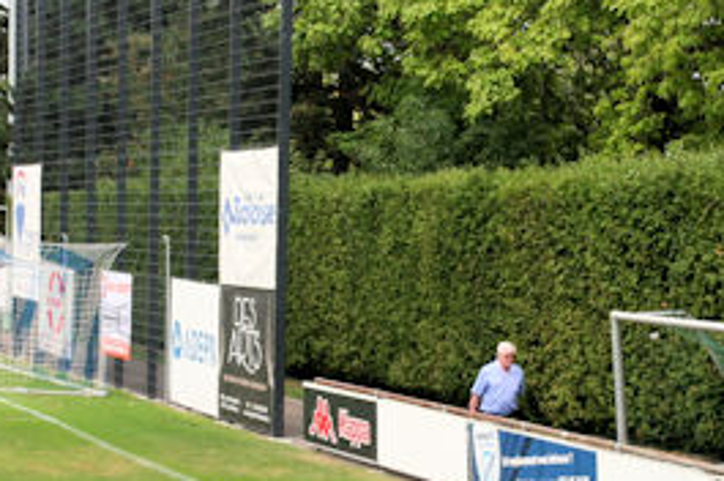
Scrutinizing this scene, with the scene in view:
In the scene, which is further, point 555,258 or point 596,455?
point 555,258

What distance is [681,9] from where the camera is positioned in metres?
29.0

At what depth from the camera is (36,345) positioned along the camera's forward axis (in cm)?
3050

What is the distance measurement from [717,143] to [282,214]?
12.0 m

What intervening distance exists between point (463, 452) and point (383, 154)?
1762 centimetres

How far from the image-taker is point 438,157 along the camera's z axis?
3400 centimetres

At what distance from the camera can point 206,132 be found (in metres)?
26.2

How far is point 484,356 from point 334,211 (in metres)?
6.43

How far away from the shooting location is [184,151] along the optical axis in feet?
88.8

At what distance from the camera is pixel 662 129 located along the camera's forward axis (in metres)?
31.4

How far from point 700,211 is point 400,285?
816 centimetres

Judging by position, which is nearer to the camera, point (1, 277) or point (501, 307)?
point (501, 307)

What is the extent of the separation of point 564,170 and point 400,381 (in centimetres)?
577

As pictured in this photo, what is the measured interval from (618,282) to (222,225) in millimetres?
6763

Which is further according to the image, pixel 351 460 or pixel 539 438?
pixel 351 460

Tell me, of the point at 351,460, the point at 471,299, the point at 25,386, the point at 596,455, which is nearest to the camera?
the point at 596,455

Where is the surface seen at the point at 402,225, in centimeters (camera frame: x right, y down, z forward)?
(72, -26, 2610)

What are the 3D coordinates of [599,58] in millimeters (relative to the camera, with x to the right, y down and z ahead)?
(5383, -4107, 33871)

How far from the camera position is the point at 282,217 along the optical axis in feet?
71.4

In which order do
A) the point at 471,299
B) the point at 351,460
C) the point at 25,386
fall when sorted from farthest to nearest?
1. the point at 25,386
2. the point at 471,299
3. the point at 351,460

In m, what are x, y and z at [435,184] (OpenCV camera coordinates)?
(1.23, -0.93, 24.98)

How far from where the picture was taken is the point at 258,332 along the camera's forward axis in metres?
22.6

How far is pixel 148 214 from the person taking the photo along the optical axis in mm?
28008
